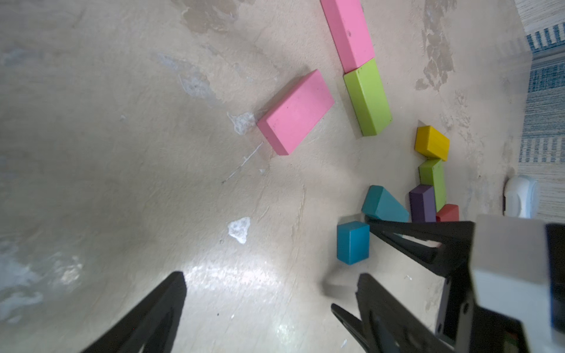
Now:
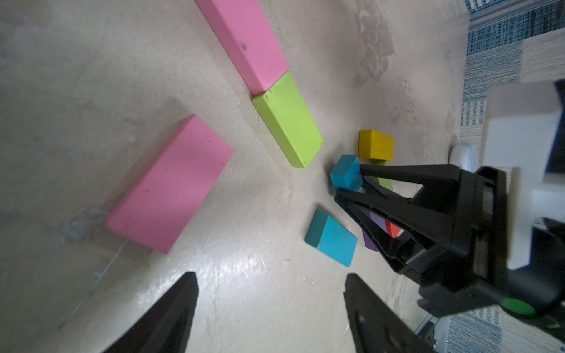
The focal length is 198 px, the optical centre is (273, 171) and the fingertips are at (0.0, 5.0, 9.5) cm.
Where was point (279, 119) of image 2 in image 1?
[363, 90]
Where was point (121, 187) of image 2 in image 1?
[265, 108]
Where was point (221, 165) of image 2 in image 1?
[326, 108]
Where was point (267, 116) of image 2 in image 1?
[353, 88]
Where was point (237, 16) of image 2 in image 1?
[348, 14]
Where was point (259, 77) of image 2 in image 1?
[355, 57]
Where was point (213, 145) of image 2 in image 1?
[324, 92]
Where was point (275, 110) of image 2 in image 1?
[362, 83]
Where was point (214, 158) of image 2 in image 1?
[323, 102]
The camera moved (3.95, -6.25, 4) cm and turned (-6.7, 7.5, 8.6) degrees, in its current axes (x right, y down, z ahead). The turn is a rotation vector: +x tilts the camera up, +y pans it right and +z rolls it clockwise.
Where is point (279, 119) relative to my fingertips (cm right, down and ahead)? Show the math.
Same point in image 1: (363, 90)
Lens distortion: small
With the camera's turn undone = (363, 90) rotated by (6.7, -7.5, -8.6) degrees = (323, 55)
Shift in y = 55 - 119 = -64 px
Pixels from centre = 55 - 171 = -116 px
Depth = (focal length · move down - pixels from centre · move ahead) / shift = (198 · (-6.25) - (-116) · 4) / (-64) = (-1237.5 - (-464)) / (-64) = -773.5 / (-64) = 12.1 cm
Right of the camera ≈ 0.3 cm
Down from the camera ≈ -3.0 cm
From the fingertips = (right, down, depth) - fingertips = (0.3, -3.0, 12.1) - (0.0, 5.0, 9.5) = (0.3, -8.0, 2.6) cm
Between the fingers? no
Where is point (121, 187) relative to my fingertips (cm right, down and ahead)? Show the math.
Same point in image 1: (265, 108)
Lens distortion: small
With the camera's turn undone = (265, 108) rotated by (6.7, -7.5, -8.6) degrees = (226, 84)
Shift in x = 226 - 121 = 105 px
Pixels from centre = 226 - 273 = -47 px
Depth = (focal length · move right - pixels from centre · move ahead) / shift = (198 · 3.95 - (-47) · 4) / 105 = (782.1 - (-188)) / 105 = 970.1 / 105 = 9.2 cm
Right of the camera = (x - centre x) · depth / focal length = (121 - 273) · 9.2 / 198 = -7.1 cm
Down from the camera = (y - centre y) · depth / focal length = (187 - 171) · 9.2 / 198 = 0.7 cm
From the fingertips = (right, down, depth) - fingertips = (-7.1, 0.7, 9.2) - (0.0, 5.0, 9.5) = (-7.1, -4.3, -0.3) cm
Between the fingers? no
